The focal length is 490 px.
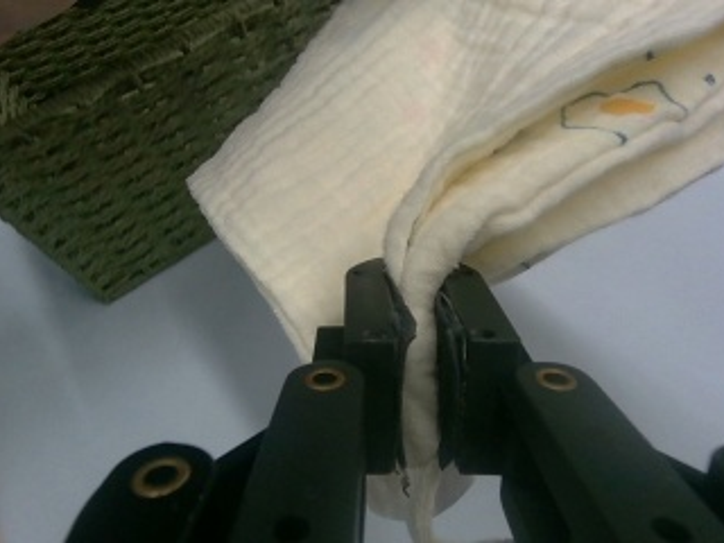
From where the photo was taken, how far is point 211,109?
9.88 inches

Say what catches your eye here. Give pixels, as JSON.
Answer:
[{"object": "cloth", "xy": [431, 125]}]

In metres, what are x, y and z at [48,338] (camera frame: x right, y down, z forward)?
(-0.183, 0.039, 0.286)

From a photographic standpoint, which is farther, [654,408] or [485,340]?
[654,408]

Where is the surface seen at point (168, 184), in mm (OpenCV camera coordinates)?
(-104, -47, 265)

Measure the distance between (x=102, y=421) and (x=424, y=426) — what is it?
22.2cm

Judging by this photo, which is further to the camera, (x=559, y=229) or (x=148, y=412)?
(x=148, y=412)

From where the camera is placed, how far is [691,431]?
20.5 centimetres

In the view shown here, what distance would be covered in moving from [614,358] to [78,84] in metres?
0.273

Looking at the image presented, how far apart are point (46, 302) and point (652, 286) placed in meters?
0.345

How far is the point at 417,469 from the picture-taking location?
0.088 meters

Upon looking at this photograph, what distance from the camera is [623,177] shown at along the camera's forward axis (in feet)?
0.358

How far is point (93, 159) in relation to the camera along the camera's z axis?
233 mm

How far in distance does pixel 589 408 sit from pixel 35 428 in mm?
282

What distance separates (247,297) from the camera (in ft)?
0.921

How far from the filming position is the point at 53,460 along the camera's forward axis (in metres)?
0.242

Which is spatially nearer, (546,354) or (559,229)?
(559,229)

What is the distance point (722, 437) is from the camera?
202mm
